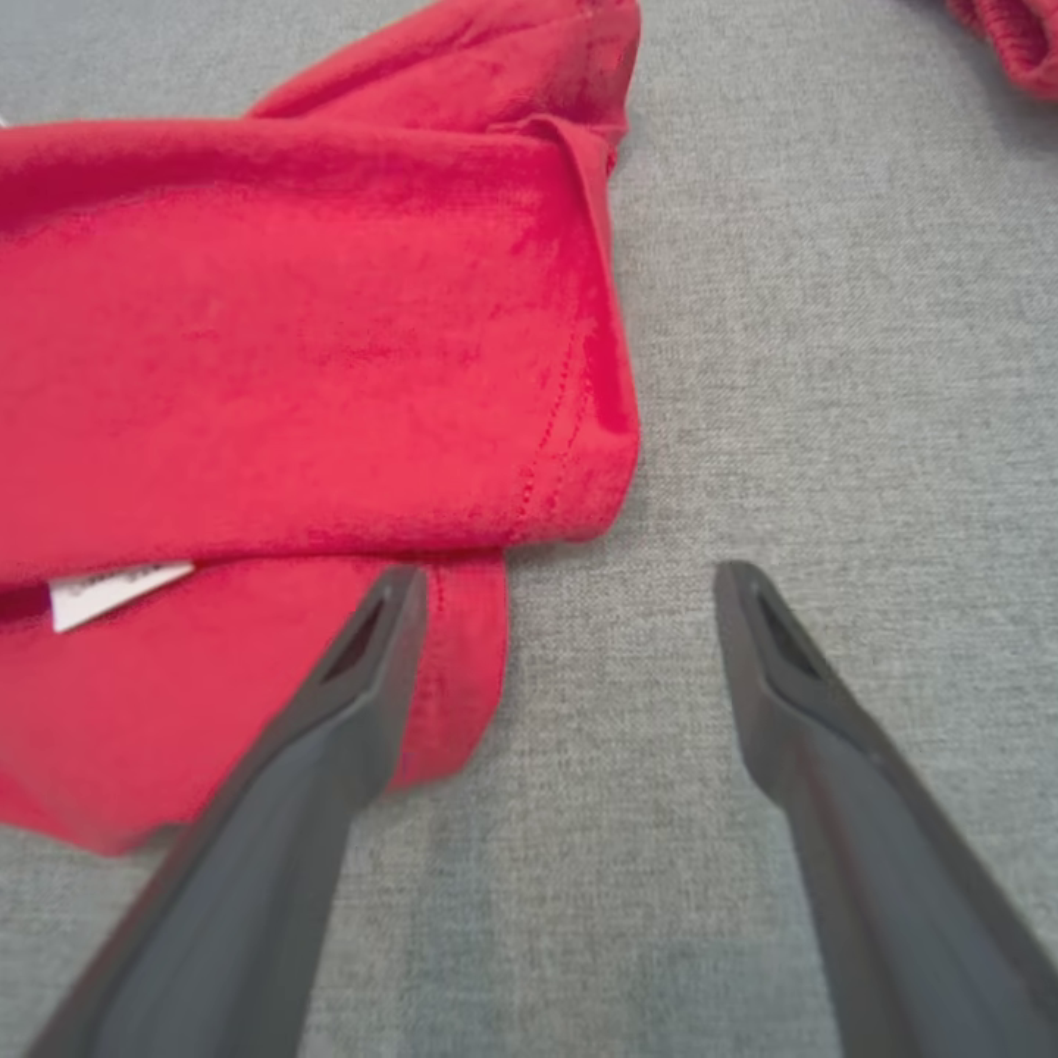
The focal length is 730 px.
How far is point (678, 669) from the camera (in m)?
0.133
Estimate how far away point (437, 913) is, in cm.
12.2
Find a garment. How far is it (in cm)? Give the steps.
Pixel: (119, 366)
Endpoints: (122, 121), (122, 851)
Apparent size = 851 - 121 = 730 px
Actual size ~ 13.1 cm
Depth = focal length * actual size / apparent size = 730 * 13.1 / 730 = 13.1 cm
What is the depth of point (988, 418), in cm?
14.7
